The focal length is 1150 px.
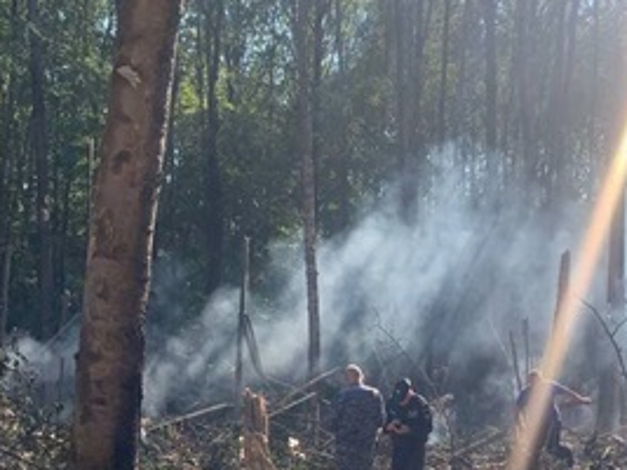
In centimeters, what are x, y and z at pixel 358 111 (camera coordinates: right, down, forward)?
(119, -322, 3052)

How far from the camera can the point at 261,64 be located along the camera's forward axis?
105 ft

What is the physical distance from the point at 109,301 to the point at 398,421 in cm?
589

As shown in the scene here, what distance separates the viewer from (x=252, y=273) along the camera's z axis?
89.6 feet

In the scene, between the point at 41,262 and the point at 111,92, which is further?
the point at 41,262

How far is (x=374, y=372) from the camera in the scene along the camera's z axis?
23.4 m

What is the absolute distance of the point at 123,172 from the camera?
17.2 ft

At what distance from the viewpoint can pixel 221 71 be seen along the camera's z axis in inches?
1256

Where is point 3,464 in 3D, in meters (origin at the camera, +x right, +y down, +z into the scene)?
(-2.88, 2.15, 11.10)

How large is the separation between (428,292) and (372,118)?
20.3 ft

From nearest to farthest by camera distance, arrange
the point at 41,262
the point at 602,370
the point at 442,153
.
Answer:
the point at 602,370 → the point at 41,262 → the point at 442,153

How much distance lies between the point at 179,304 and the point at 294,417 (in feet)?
34.9

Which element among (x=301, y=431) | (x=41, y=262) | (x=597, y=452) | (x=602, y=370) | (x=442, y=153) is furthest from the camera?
(x=442, y=153)

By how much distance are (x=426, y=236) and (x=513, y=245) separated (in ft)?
6.92

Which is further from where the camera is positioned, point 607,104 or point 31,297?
point 607,104

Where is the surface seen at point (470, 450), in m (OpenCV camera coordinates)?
(2.01, 2.75, 14.53)

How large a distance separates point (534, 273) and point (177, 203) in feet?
28.8

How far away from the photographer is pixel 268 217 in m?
28.3

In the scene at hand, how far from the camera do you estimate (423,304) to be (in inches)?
1021

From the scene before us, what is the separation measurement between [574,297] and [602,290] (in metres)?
5.96

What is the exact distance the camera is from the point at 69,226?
28.3 metres

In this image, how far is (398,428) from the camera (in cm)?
1060

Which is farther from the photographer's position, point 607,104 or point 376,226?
point 607,104
